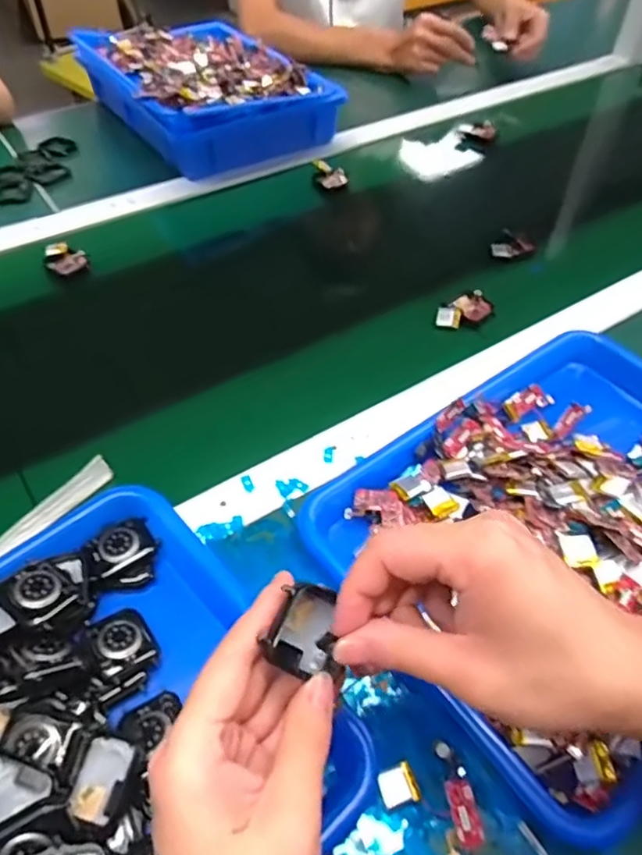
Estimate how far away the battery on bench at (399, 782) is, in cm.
32.2
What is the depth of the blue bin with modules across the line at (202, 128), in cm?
81.6
